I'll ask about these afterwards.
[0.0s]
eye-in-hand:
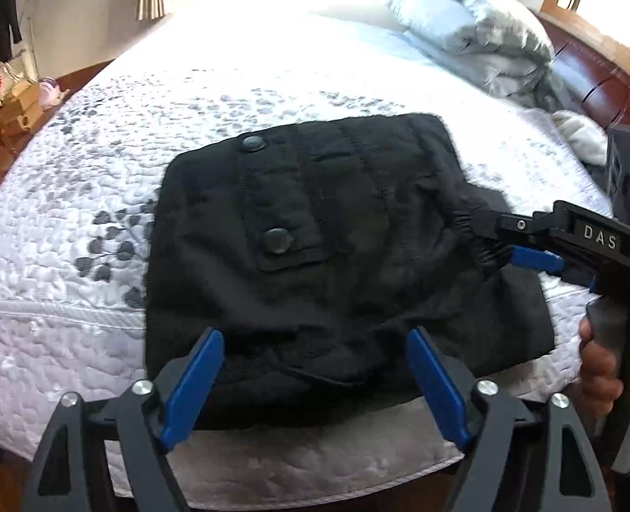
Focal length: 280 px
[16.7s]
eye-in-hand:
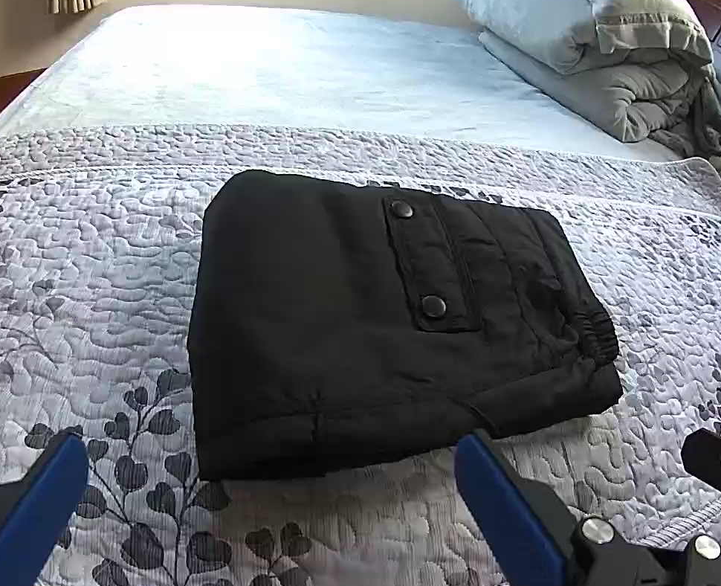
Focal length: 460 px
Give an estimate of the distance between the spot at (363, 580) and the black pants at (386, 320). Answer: 16.5 centimeters.
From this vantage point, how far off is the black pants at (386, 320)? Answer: 29.7 centimeters.
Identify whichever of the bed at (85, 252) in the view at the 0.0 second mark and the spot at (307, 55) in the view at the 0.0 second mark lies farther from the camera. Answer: The spot at (307, 55) in the view at the 0.0 second mark.
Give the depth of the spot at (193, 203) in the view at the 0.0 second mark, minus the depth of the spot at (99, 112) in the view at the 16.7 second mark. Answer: -43.6 centimeters.
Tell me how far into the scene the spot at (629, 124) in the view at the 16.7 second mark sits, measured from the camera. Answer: 91.7 centimeters.
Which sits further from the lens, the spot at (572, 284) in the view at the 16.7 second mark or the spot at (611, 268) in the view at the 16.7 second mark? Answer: The spot at (611, 268) in the view at the 16.7 second mark.
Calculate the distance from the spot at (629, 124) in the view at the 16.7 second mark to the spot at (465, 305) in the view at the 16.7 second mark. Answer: 93.8 centimeters.
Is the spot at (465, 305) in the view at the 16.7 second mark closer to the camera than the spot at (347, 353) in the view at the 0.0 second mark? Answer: No.
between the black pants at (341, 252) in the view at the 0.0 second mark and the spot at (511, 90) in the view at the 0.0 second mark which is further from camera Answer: The spot at (511, 90) in the view at the 0.0 second mark.
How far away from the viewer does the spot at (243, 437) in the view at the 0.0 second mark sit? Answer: 16.5 centimeters.
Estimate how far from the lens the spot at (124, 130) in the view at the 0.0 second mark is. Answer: 33.6 centimeters.
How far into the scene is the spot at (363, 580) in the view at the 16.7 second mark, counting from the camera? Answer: 23.7 centimeters.
